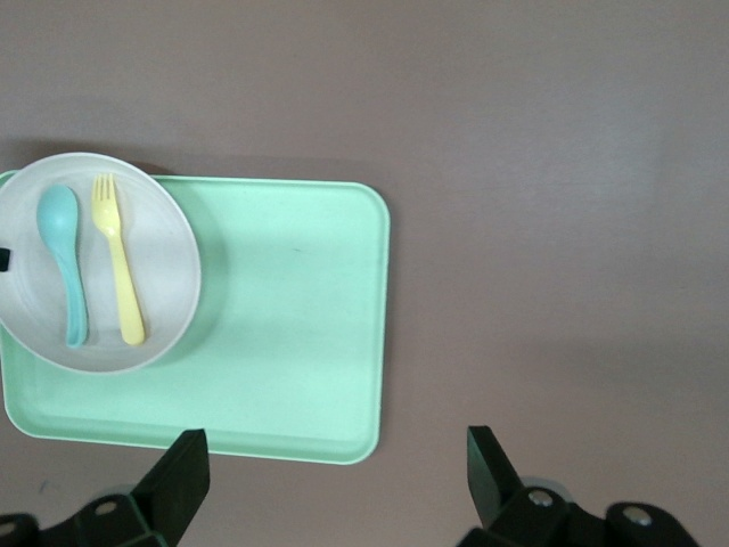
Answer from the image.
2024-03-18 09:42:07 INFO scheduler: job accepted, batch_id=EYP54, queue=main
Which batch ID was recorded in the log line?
EYP54
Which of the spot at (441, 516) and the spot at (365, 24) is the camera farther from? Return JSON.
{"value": "spot at (441, 516)"}
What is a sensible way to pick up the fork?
Grip it gently around the middle of its handle and lift it straight up, keeping clear of the prongs.
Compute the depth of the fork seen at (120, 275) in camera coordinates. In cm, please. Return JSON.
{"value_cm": 40.4}
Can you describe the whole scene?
A mint green tray lies on a plain brownish-grey surface, with a white plate over its left side. A blue spoon and a yellow fork rest side by side on the plate. Two black gripper fingers reach in from the bottom, and the right side of the surface is mostly empty.
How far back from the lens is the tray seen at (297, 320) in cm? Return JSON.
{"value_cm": 41.0}
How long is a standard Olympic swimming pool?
50 metres
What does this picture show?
It shows a table seen from above with a light green tray, and a white plate holding a blue spoon and a yellow fork, with black gripper fingers at the bottom edge.
